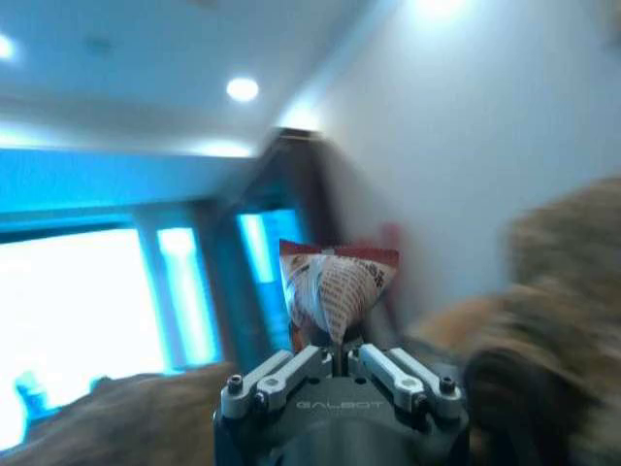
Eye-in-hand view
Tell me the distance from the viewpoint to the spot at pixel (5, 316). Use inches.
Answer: Estimated at 100.2 in.
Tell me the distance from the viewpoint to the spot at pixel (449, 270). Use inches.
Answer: Estimated at 74.2 in.
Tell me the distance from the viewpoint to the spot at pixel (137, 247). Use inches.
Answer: Estimated at 126.8 in.
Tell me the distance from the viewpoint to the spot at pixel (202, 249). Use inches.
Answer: Estimated at 140.0 in.
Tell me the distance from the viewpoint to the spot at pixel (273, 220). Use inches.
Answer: Estimated at 109.6 in.
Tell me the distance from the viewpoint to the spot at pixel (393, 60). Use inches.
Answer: Estimated at 79.6 in.
